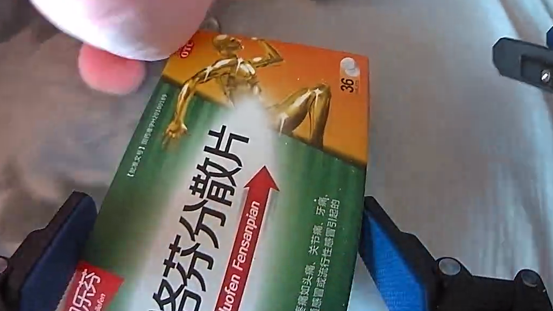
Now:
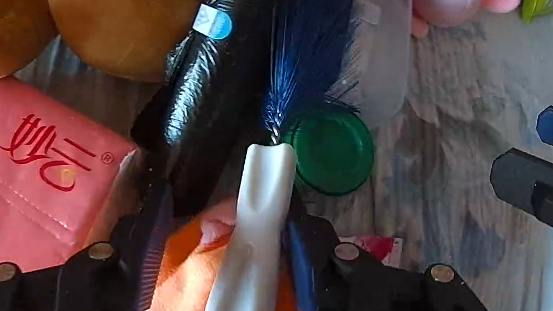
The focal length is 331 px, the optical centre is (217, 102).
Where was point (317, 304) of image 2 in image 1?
on the gripper
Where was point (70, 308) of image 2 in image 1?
on the gripper
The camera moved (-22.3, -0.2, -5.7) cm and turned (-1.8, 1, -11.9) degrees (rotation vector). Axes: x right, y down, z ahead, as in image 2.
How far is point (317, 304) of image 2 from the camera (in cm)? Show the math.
In image 1: it moves with the camera, so can't triangulate
Depth by eye ≈ 6.2 cm
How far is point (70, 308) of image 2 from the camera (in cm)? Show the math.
In image 1: it moves with the camera, so can't triangulate
Depth by eye ≈ 5.5 cm
